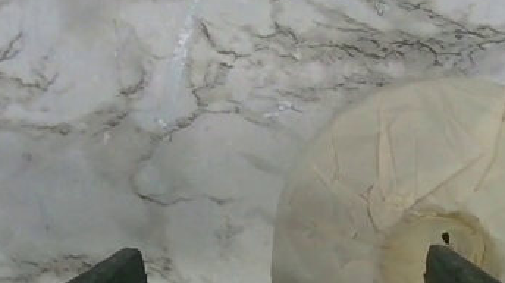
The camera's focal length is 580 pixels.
Input: left or right: which way must the marble be moved to line up with the gripper?
Output: right
Input: To end up at the marble, should the white roll be nudged left or right?
Output: left
Input: I need the image direction: is the white roll up or down from the marble in this shot?
Output: down
Input: i need to know: does the white roll go farther from the camera or closer to the camera when it's moved to the marble?
Output: farther
